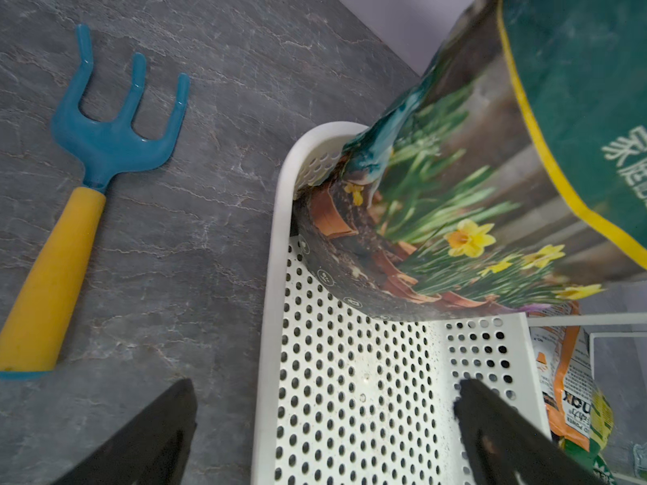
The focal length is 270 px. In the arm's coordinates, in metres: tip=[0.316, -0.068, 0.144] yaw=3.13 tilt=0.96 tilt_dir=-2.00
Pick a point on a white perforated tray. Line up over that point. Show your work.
White perforated tray: pixel (272, 251)
Going straight down, the gripper lands at: (276, 383)
Gap right in the picture ≈ -0.008 m
Gap up in the picture ≈ 0.060 m
Picture right, in the arm's axes = (cos(yaw), sin(yaw)) = (cos(3.13), sin(3.13)) = (-1.000, 0.012)
Picture up, in the arm's axes = (-sin(yaw), cos(yaw)) = (-0.012, -1.000)
Move = gap right * picture right + gap up * picture up = -0.008 * (-1.000, 0.012) + 0.060 * (-0.012, -1.000) = (0.007, -0.060) m
New position = tip + move = (0.316, -0.068) + (0.007, -0.060) = (0.323, -0.128) m
Distance to move = sqrt(0.007^2 + (-0.060)^2) = 0.060 m
Already lined up (within 0.02 m)? 0.060 >= 0.02, so no
